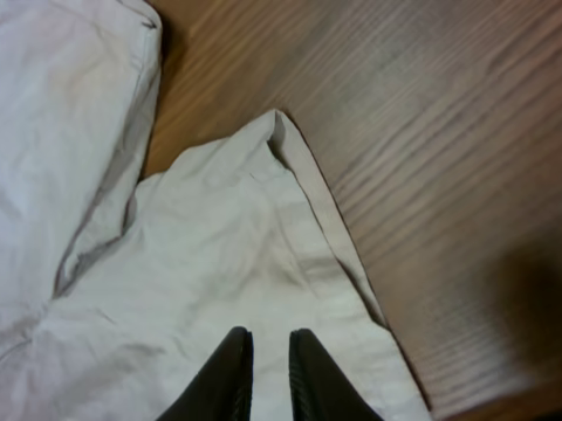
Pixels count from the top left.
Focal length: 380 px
<question>How far into the scene is the surface at <505, 57>, counting from the camera?</question>
<answer>~22.1 cm</answer>
<question>Please report the distance between the lens and the surface at <129, 105>.</question>
<answer>~33.3 cm</answer>
<question>Given 50 cm, is the surface at <86, 140> nearer the camera than that? Yes or no?</question>
<answer>Yes</answer>
<question>Between the surface at <266, 75> and the surface at <123, 149>, which is nearer the lens?</question>
<answer>The surface at <266, 75></answer>
<question>Camera distance of the surface at <182, 82>?</question>
<answer>~30.8 cm</answer>
<question>distance camera the surface at <170, 101></question>
<answer>~31.6 cm</answer>
